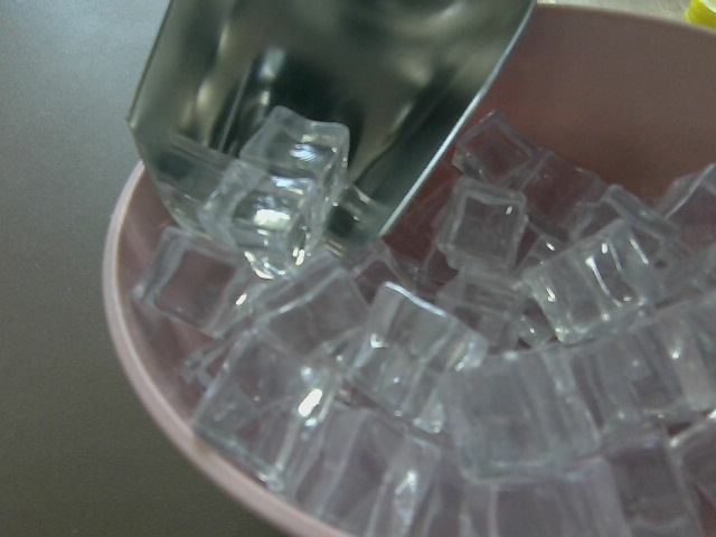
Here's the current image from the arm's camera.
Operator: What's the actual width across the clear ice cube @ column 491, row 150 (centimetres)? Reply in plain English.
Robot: Somewhere near 2.7 centimeters.
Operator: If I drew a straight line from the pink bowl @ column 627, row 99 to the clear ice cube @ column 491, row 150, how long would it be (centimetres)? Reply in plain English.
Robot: Roughly 5.3 centimeters.
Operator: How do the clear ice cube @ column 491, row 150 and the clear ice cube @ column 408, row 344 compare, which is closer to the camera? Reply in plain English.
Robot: The clear ice cube @ column 408, row 344 is closer.
